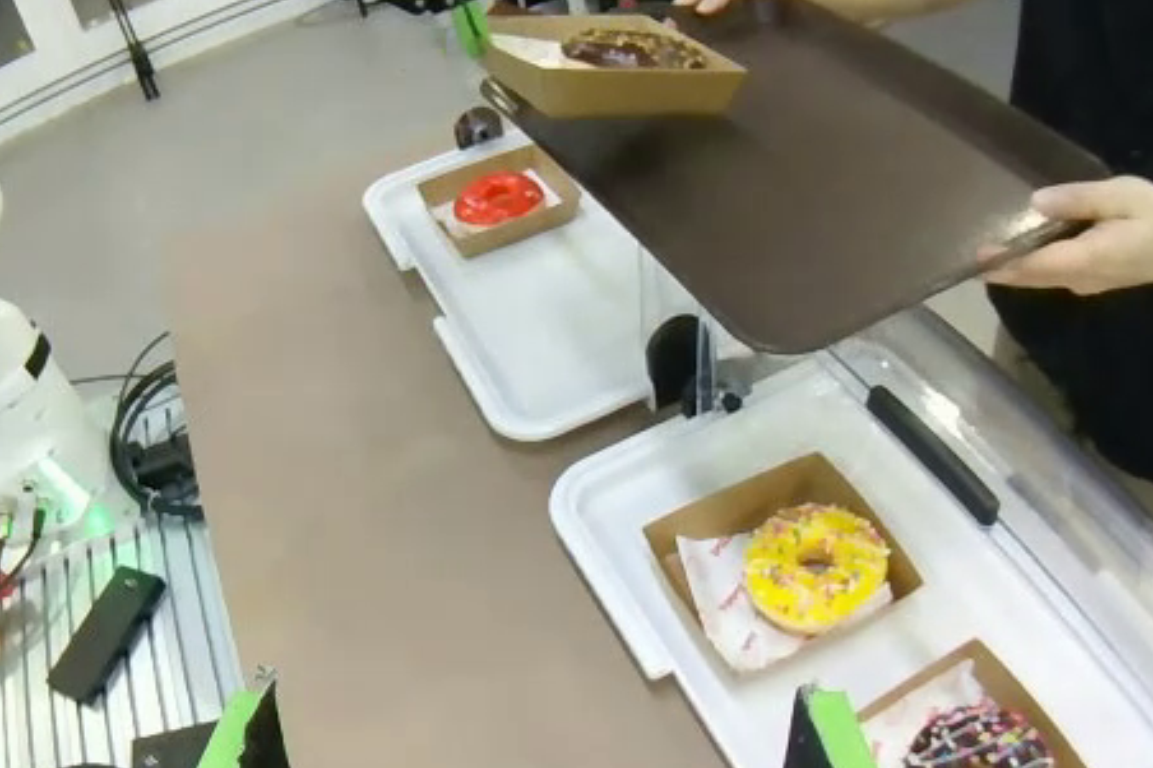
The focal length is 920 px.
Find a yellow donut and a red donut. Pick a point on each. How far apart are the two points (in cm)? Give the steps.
Yellow donut: at (820, 562), depth ~ 56.8 cm
Red donut: at (501, 195), depth ~ 91.6 cm
Difference across the image ~ 39.1 cm
Depth difference = 91.6 - 56.8 = 34.8 cm
Straight-line distance = sqrt(difference across the image**2 + depth difference**2) = sqrt(39.1**2 + 34.8**2) = 52.3 cm
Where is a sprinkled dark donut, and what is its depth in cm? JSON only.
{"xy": [978, 761], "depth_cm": 44.7}
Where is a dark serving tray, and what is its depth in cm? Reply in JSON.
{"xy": [858, 174], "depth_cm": 50.3}
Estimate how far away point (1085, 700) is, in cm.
48.4
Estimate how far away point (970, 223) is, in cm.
45.3
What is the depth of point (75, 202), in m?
3.25
